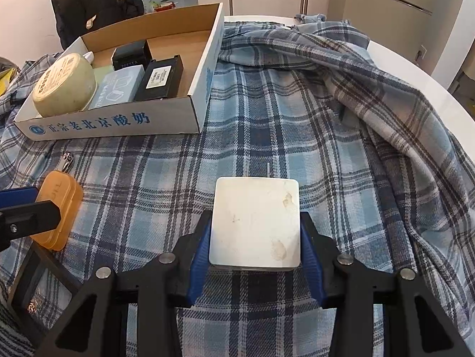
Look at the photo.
Seen from the reverse side of a transparent slide of this photo, which side of the black battery pack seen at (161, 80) is the white square block seen at (256, 213) on: right or left? left
If a radar at the camera scanned the scene, which of the white square block seen at (256, 213) or the black battery pack would give the shorter echo delay? the white square block
Suppose the white square block seen at (256, 213) is pushed on its left side, camera view. Does it slide toward the black battery pack? no
Suppose you skip the white square block seen at (256, 213) except when it is nearer the camera than the black battery pack. Do you skip the white square block seen at (256, 213)? no
